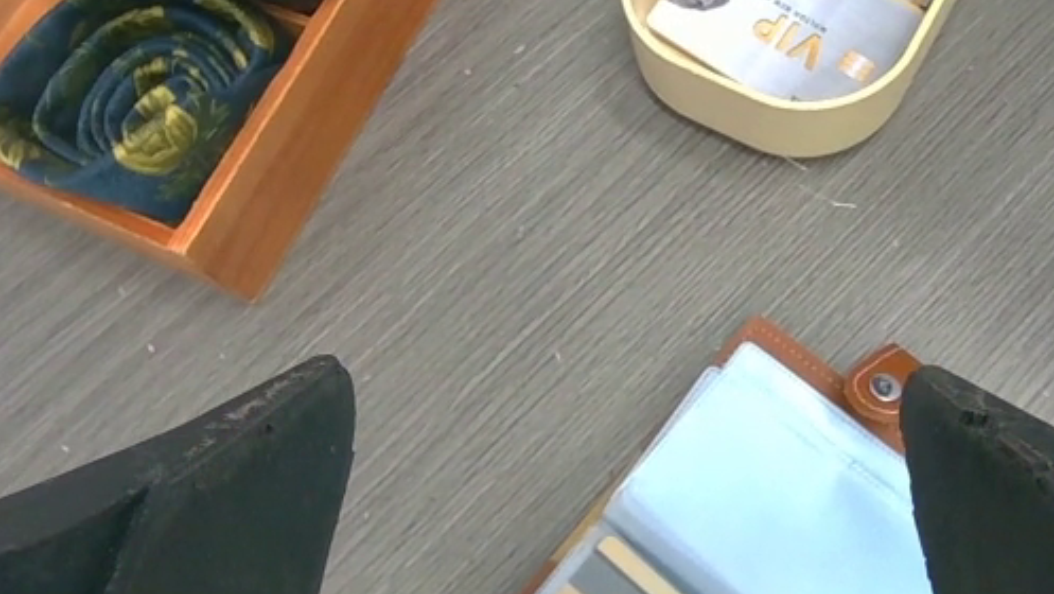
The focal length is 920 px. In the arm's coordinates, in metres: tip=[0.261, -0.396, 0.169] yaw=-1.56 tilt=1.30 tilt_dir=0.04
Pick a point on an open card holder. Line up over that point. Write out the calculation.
Open card holder: pixel (760, 565)
Going straight down, the gripper lands at: (675, 522)
Error right in the picture: about 0.025 m
Error up in the picture: about -0.012 m
Picture right, in the arm's axes = (cos(yaw), sin(yaw)) = (cos(-1.56), sin(-1.56)) = (0.011, -1.000)
Picture up, in the arm's axes = (-sin(yaw), cos(yaw)) = (1.000, 0.011)
Move = error right * picture right + error up * picture up = 0.025 * (0.011, -1.000) + (-0.012) * (1.000, 0.011) = (-0.012, -0.025) m
Goal = tip + move = (0.261, -0.396) + (-0.012, -0.025) = (0.249, -0.421) m
Distance to move = sqrt((-0.012)^2 + (-0.025)^2) = 0.028 m
Lined up before the move (within 0.02 m)? 0.028 >= 0.02, so no
